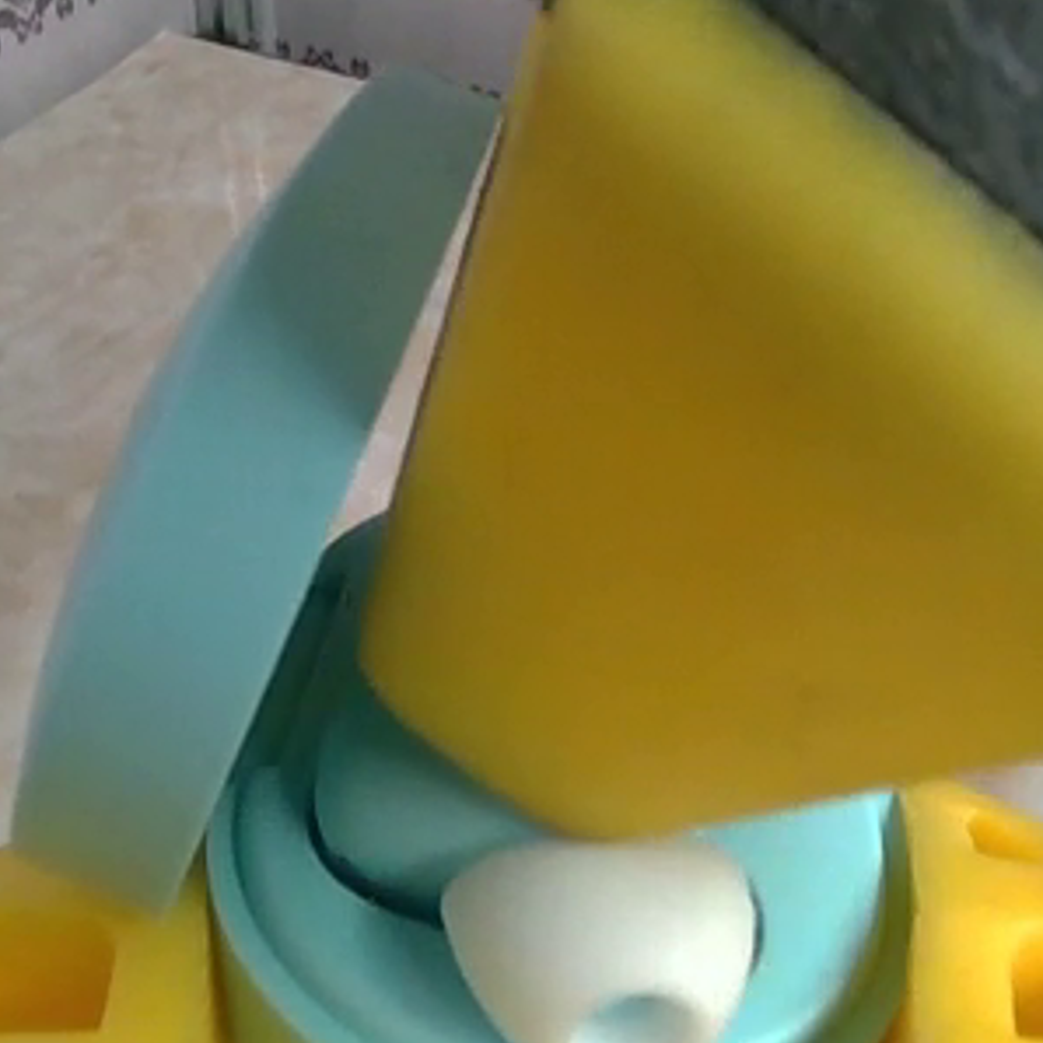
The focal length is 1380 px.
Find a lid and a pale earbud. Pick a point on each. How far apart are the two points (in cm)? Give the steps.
Lid: pixel (246, 435), depth ≈ 5.7 cm
Pale earbud: pixel (607, 957), depth ≈ 6.2 cm
Gap in the image plane ≈ 2.8 cm
Depth gap = 6.2 - 5.7 = 0.5 cm
Distance = sqrt(gap in the image plane^2 + depth gap^2) = sqrt(2.8^2 + 0.5^2) = 2.8 cm
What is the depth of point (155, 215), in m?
0.682
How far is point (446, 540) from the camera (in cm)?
5.5
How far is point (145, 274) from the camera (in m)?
0.642
